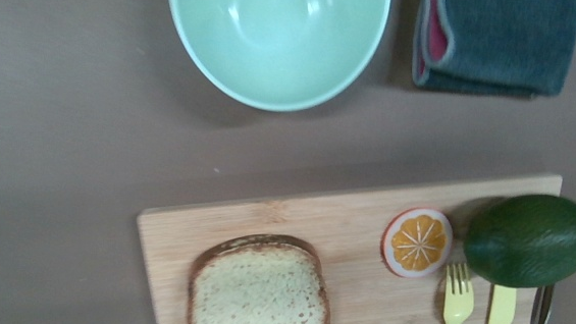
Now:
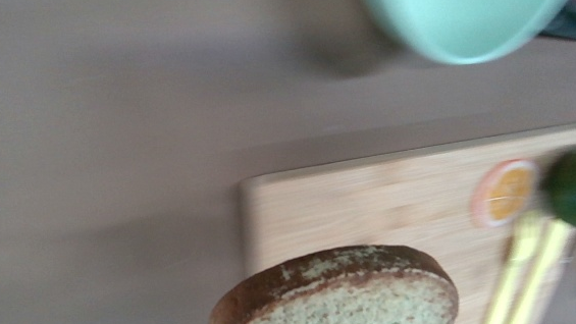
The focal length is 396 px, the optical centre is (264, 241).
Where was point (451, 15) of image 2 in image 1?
[295, 73]
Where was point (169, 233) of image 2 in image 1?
[76, 252]
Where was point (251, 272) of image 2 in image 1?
[152, 295]
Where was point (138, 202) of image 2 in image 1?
[48, 223]
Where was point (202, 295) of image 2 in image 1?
[109, 312]
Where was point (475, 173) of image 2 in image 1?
[374, 219]
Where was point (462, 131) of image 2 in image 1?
[359, 179]
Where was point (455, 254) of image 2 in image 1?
[371, 302]
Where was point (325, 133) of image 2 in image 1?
[209, 175]
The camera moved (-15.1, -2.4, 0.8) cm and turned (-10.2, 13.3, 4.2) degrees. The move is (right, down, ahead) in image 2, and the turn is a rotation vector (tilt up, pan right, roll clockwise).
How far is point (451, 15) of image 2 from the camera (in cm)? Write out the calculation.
Match in image 1: (295, 73)
Lens distortion: small
Without the rotation = (295, 73) rotated by (10.2, -13.3, -4.2) degrees = (184, -20)
Disparity in x = 184 - 451 = -267 px
Pixels from centre = 184 - 264 = -80 px
Depth = (focal length * move right - pixels from centre * move ahead) / disparity = (396 * (-15.1) - (-80) * 0.8) / (-267) = (-5979.6 - (-64)) / (-267) = -5915.6 / (-267) = 22.2 cm
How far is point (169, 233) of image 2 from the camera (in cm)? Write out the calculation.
Match in image 1: (76, 252)
Lens distortion: small
Without the rotation = (76, 252) rotated by (10.2, -13.3, -4.2) degrees = (-57, 197)
Disparity in x = -57 - 169 = -226 px
Pixels from centre = -57 - 264 = -321 px
Depth = (focal length * move right - pixels from centre * move ahead) / disparity = (396 * (-15.1) - (-321) * 0.8) / (-226) = (-5979.6 - (-256.8)) / (-226) = -5722.8 / (-226) = 25.3 cm
